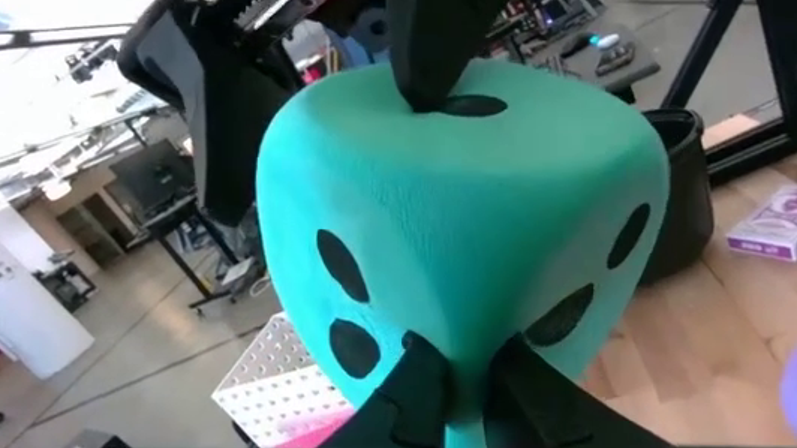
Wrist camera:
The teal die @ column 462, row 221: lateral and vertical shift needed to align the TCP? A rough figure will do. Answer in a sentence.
To line the gripper up with the teal die, it should move 0 cm left and 3 cm up.
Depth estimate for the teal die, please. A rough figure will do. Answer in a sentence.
The teal die appears at a camera distance of 9 cm.
